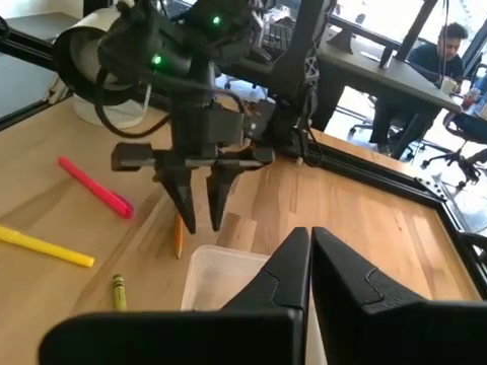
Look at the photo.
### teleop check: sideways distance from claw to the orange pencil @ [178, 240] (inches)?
From here, 5.0 inches to the left.

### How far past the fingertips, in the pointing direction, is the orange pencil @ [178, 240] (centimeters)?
Still 23.7 centimeters.

